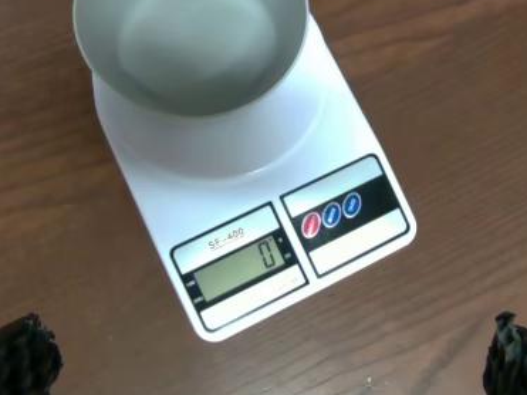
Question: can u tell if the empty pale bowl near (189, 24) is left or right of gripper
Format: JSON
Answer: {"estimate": "left"}

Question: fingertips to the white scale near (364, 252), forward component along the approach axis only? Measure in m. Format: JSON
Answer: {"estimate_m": 0.171}

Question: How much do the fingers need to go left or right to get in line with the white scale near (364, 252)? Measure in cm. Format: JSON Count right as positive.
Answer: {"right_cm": 5.6}

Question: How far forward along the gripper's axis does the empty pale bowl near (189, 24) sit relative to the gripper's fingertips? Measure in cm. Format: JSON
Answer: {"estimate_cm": 22.3}

